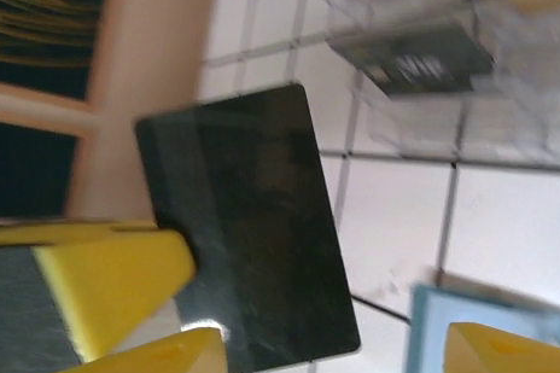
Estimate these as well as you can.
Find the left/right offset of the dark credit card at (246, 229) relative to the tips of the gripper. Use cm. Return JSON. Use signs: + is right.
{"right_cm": -2.6}
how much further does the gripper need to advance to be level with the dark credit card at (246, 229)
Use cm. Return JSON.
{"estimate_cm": 5.4}
